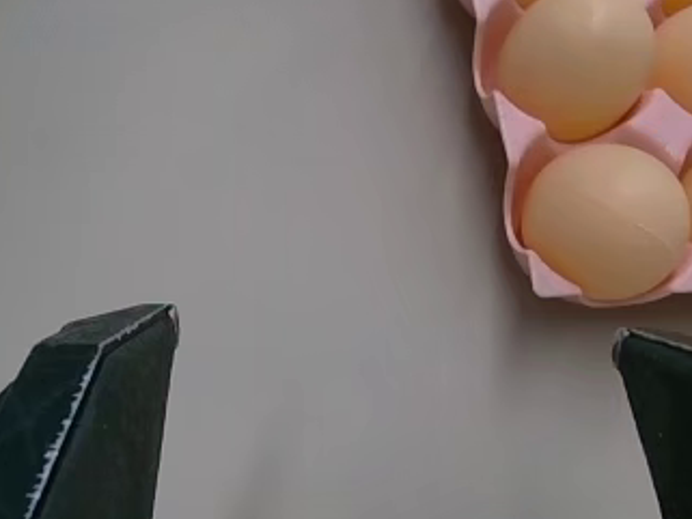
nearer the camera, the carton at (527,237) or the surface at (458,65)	the carton at (527,237)
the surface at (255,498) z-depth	189 mm
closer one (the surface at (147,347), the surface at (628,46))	the surface at (147,347)
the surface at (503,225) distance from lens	246 mm
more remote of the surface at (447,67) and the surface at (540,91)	the surface at (447,67)
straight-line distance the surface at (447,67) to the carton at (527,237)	80 mm
